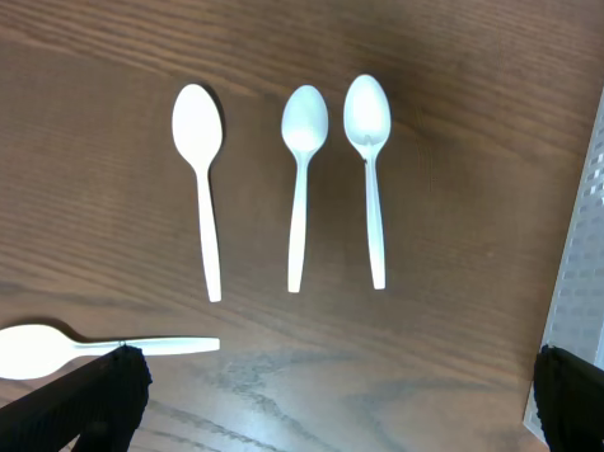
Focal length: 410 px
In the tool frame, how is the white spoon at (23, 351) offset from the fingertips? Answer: left 0.229 meters, down 0.143 meters, forward 0.156 meters
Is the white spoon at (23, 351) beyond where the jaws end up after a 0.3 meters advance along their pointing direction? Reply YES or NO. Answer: NO
